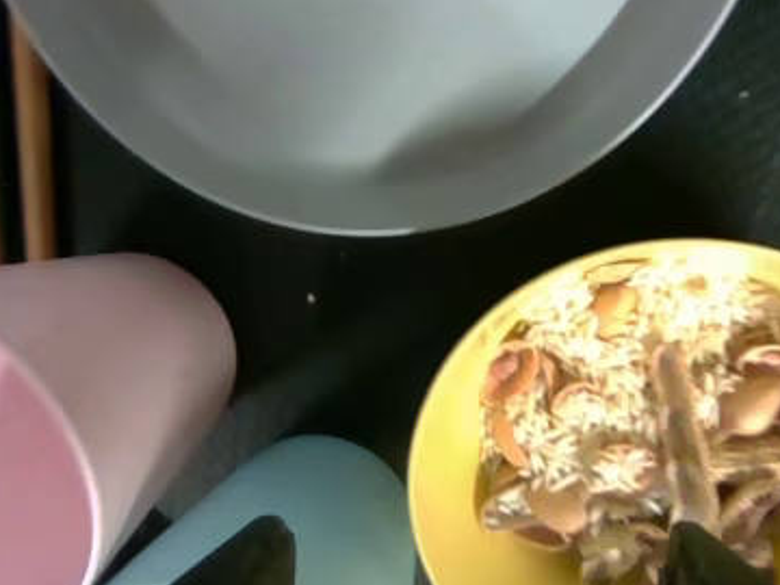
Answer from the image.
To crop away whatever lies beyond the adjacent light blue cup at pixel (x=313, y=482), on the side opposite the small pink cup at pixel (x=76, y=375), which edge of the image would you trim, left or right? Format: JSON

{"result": "right"}

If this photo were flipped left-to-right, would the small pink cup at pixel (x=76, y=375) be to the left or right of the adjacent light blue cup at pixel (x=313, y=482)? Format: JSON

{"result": "right"}

